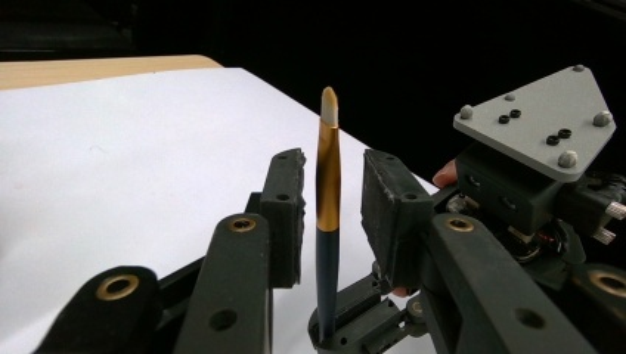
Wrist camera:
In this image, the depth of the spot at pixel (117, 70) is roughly 48 cm.
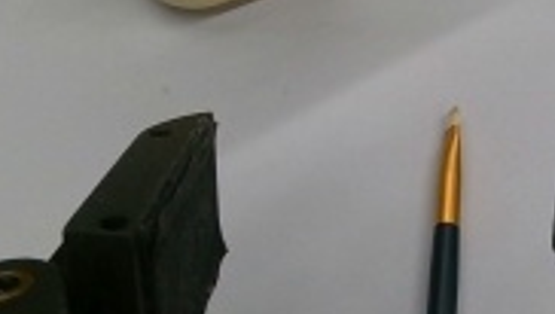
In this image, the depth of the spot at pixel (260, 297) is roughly 18 cm.
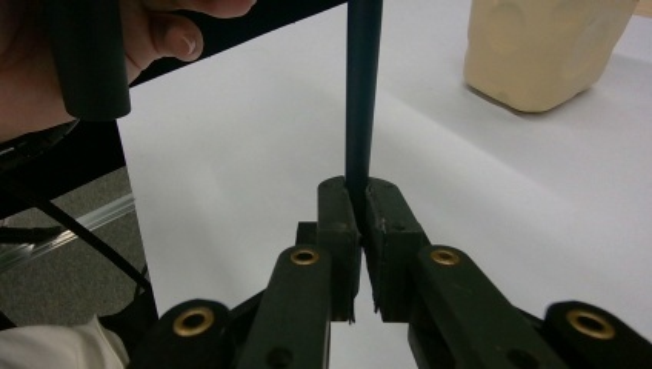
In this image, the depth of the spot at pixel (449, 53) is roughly 34 cm.
